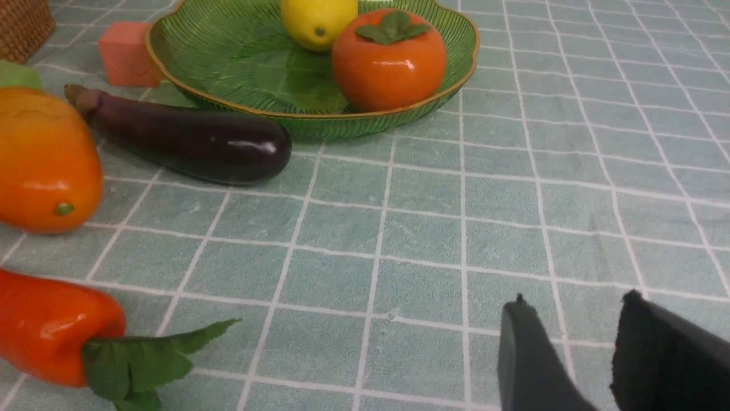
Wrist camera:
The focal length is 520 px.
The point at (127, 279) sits 10.4in from the camera.
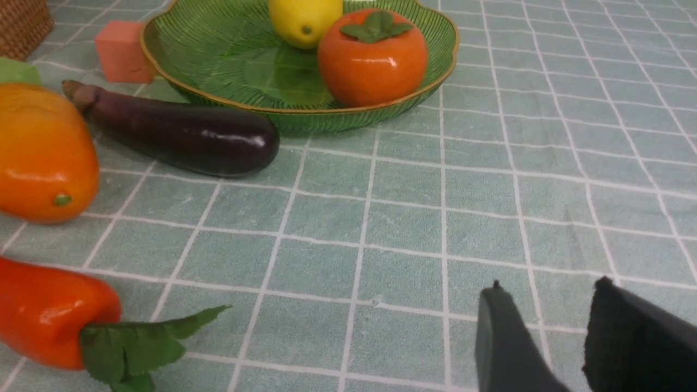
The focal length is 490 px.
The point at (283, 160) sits 13.2in from the camera.
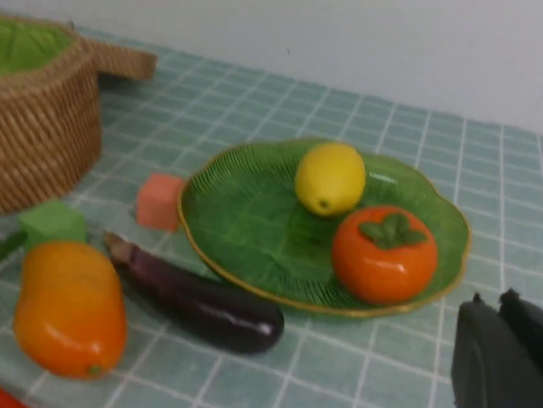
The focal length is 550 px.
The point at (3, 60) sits 21.8in from the camera.
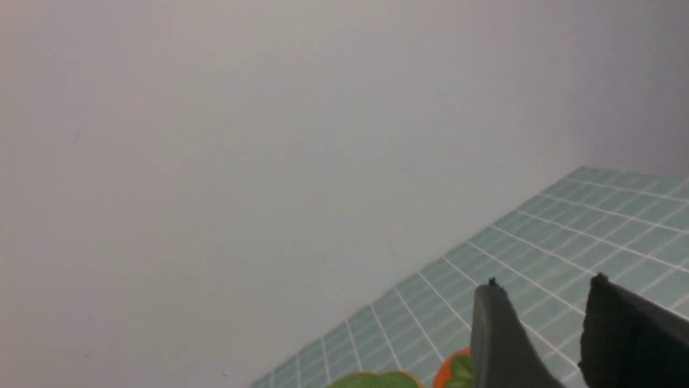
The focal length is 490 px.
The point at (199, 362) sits 29.1in from the camera.
